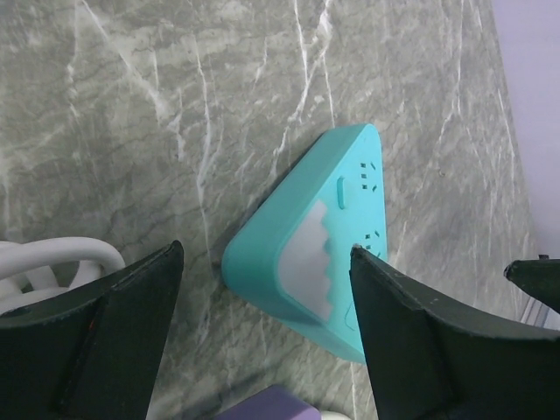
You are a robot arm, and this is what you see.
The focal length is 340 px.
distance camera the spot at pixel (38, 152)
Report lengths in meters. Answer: about 0.128 m
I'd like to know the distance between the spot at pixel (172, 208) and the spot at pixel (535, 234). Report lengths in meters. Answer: about 0.615 m
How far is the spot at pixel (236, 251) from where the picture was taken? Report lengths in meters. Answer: about 0.150 m
